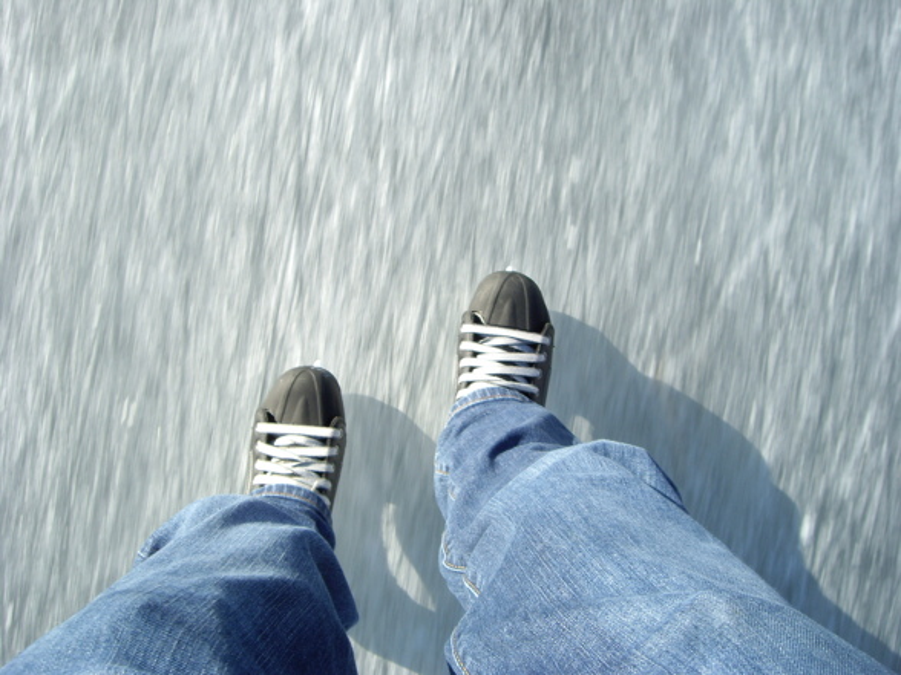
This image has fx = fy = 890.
> Depth of the white shoelace at pixel (x=296, y=456) from the viewer?
34.7 inches
> Determine the distance from the white shoelace at pixel (x=296, y=456) to the surface at (x=242, y=435).
3.9 inches
> How far away does the surface at (x=242, y=435) sit from the point where this was shot?
37.4 inches
